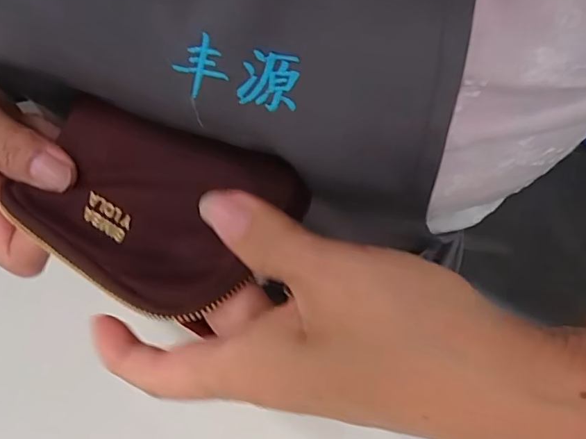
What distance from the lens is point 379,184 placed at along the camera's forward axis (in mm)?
159

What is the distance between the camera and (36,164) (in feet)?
0.637

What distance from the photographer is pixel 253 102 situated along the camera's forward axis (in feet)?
0.468

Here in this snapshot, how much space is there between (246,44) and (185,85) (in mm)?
24

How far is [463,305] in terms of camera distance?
13.0cm

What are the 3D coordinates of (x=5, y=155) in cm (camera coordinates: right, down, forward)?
(-11.8, -2.6, 19.3)

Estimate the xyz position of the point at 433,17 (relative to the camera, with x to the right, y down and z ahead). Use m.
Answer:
(0.035, -0.051, 0.122)

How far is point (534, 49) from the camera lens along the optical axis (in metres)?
0.136

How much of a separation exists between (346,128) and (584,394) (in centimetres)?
9.4

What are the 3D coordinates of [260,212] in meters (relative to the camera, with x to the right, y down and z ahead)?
(-0.011, -0.002, 0.158)

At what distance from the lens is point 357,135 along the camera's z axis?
0.145 m

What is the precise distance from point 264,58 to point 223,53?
1.2 centimetres

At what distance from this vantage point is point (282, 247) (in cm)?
15.1

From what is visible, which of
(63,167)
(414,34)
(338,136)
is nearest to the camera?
(414,34)

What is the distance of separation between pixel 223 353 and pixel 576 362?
0.320 ft

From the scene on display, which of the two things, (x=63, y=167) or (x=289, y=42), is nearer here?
(x=289, y=42)

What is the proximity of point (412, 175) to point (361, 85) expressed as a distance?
0.115 feet

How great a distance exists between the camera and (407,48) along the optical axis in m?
0.127

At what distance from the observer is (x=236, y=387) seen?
0.144m

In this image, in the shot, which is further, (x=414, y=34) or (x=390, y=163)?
(x=390, y=163)

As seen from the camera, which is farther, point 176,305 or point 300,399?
point 176,305

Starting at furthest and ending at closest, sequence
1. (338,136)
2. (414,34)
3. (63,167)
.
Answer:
(63,167) → (338,136) → (414,34)

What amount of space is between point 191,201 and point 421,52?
0.091 meters
